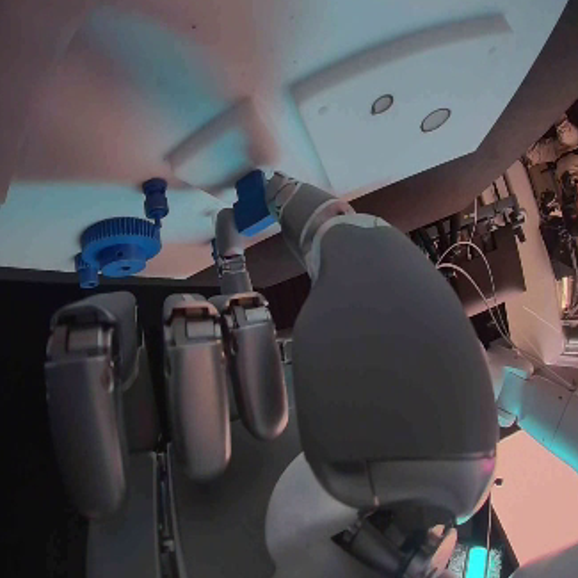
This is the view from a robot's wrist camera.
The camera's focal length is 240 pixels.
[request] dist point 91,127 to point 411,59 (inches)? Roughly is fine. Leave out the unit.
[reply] 5
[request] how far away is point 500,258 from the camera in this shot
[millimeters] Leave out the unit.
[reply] 1014
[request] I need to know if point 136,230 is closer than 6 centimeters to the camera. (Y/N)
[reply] N
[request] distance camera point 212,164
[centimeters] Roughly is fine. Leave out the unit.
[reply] 11
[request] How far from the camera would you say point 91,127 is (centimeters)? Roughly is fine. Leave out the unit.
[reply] 7
